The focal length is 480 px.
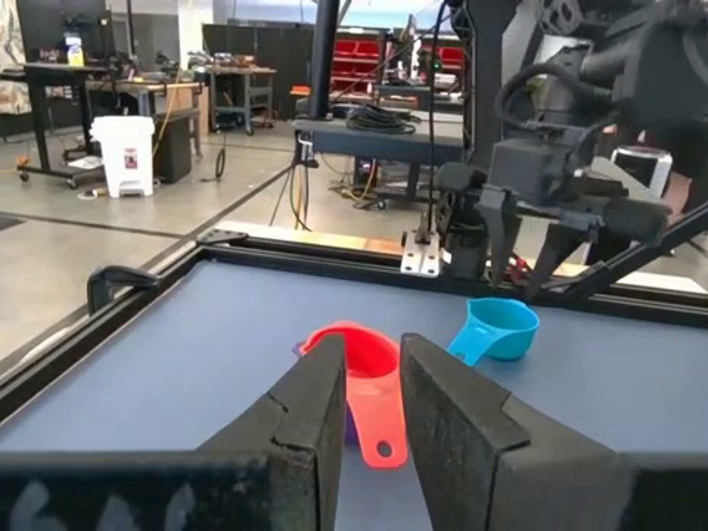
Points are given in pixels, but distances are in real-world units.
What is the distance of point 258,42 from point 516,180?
5648 mm

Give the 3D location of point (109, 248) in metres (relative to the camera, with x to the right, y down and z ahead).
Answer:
(-1.488, -0.103, 2.831)

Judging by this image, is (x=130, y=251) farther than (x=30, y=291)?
Yes

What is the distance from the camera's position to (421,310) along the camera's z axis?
1.918ft

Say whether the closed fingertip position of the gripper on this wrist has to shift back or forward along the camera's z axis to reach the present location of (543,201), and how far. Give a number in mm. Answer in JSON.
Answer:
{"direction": "forward", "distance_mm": 275}

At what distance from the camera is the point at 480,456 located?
0.204 ft

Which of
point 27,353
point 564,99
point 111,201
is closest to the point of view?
point 564,99

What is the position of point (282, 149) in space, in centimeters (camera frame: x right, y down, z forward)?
(-85.8, -137.8, 567.0)

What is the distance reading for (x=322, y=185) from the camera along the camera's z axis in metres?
4.44

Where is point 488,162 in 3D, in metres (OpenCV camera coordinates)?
(0.165, -0.126, 0.598)

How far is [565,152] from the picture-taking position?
357 mm

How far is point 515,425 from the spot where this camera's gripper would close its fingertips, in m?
0.05

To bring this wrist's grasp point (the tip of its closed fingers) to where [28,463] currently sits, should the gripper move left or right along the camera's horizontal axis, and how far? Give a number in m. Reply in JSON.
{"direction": "left", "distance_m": 0.029}

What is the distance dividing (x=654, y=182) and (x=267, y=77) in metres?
4.97

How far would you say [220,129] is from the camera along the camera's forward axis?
5934 mm

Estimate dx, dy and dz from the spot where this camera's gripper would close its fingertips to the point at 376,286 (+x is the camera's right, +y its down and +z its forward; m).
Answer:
(0.025, 0.008, 0.524)

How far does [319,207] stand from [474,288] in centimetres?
328.4

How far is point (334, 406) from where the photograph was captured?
0.07 meters

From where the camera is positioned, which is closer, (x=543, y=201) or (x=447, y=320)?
(x=543, y=201)

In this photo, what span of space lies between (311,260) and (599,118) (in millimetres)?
394

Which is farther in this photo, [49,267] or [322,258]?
[49,267]

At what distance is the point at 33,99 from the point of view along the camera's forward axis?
3591 mm

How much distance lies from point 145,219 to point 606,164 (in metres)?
3.00

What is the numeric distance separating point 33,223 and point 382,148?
3.04 metres

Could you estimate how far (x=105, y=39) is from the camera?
356.3cm

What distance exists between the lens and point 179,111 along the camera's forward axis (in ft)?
13.91

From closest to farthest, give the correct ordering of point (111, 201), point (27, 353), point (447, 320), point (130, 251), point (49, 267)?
point (447, 320)
point (27, 353)
point (49, 267)
point (130, 251)
point (111, 201)
